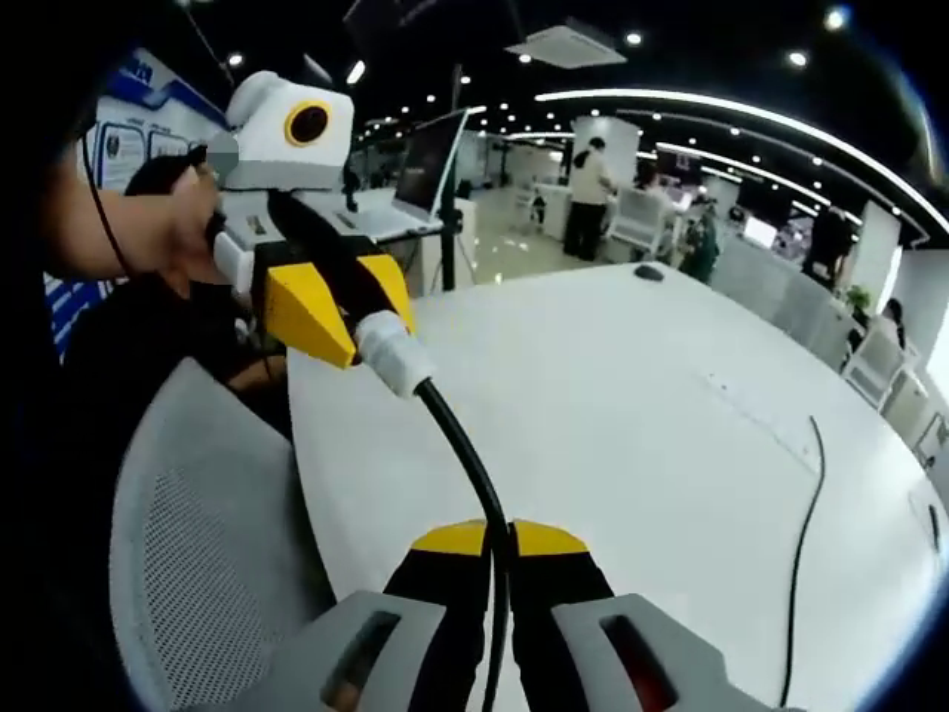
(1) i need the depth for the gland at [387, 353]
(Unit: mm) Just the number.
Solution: 103
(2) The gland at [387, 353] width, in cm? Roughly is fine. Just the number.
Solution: 2
